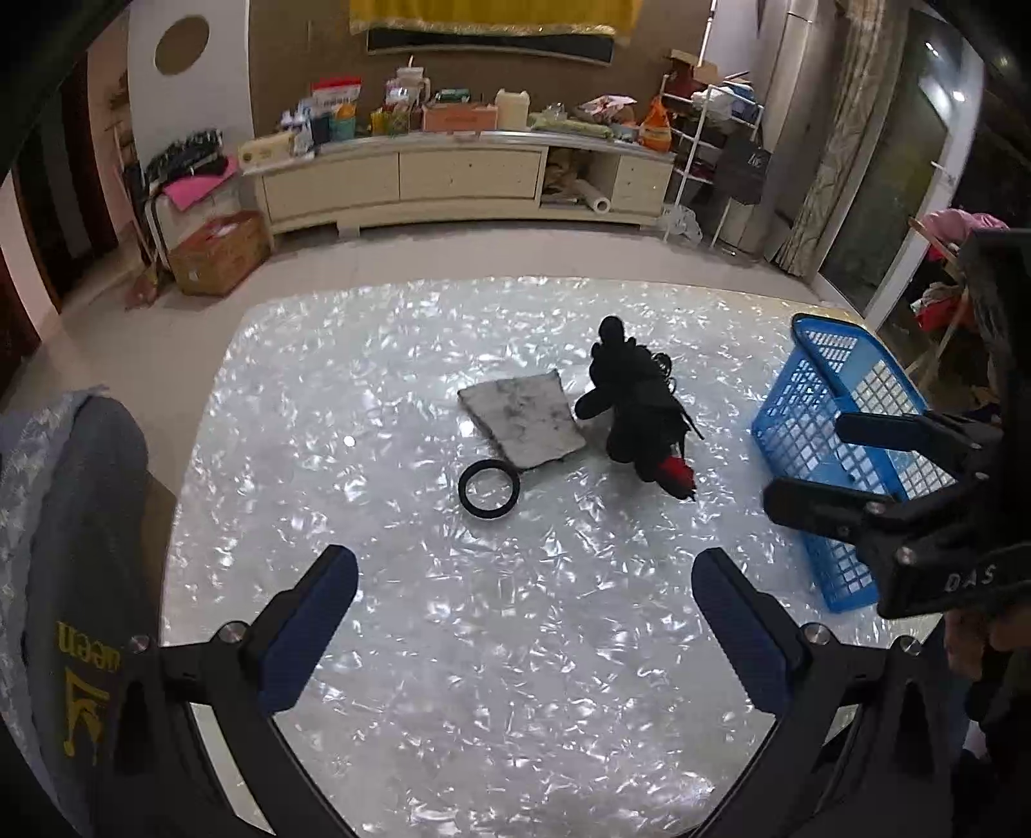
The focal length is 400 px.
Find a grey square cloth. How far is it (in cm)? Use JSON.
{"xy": [522, 423], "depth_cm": 32.5}
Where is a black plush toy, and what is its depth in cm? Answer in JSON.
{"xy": [635, 413], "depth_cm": 29.5}
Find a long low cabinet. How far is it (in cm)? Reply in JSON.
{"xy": [452, 175], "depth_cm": 124.7}
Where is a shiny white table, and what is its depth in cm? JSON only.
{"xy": [516, 677], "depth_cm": 21.6}
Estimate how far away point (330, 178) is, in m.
1.109
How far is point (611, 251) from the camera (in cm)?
146.3
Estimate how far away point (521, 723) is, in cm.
19.8
